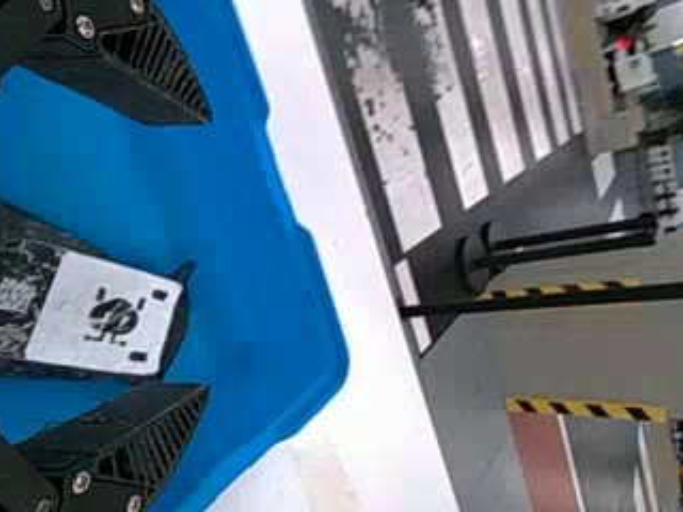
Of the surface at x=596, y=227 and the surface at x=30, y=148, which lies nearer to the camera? the surface at x=30, y=148
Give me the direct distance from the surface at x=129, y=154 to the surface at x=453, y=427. 2.12 meters
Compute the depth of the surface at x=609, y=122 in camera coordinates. 5.91 meters
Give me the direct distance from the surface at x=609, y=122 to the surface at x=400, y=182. 5.32 meters
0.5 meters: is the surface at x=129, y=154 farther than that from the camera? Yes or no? no
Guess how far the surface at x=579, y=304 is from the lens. 1.43 meters
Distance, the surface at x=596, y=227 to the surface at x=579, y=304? 1.04 meters
